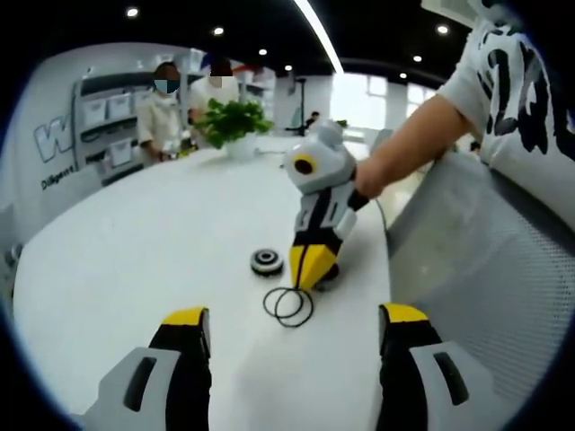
Out of the green plant at column 226, row 123 and the small round metal wheel at column 266, row 264, the one further from the camera is the green plant.
The small round metal wheel at column 266, row 264 measures 4 centimetres across.
